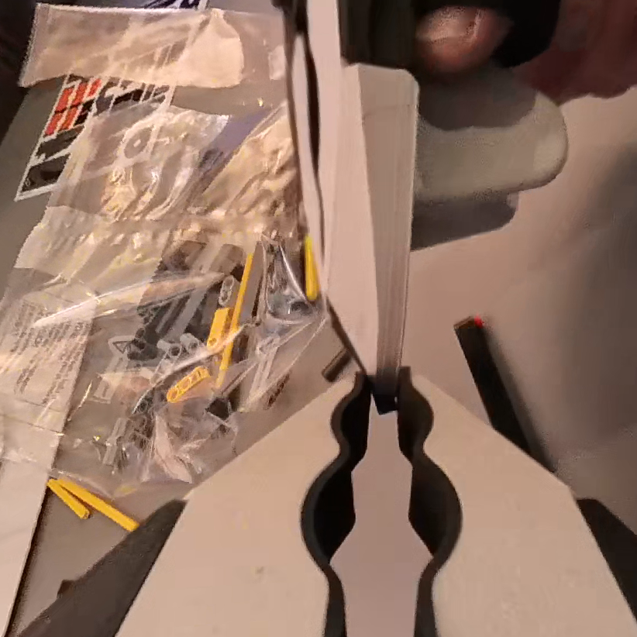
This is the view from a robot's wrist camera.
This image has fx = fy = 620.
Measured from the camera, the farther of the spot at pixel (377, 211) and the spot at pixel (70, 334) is the spot at pixel (70, 334).
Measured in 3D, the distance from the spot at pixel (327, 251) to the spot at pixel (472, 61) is 5 cm.
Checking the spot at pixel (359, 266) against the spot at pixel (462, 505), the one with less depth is the spot at pixel (462, 505).
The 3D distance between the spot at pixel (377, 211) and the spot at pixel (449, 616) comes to 9 cm.
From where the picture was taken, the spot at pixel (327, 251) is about 15 cm away.
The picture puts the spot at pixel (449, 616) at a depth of 7 cm.
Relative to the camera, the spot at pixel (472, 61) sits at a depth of 14 cm.
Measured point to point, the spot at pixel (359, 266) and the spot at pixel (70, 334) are 25 cm apart.
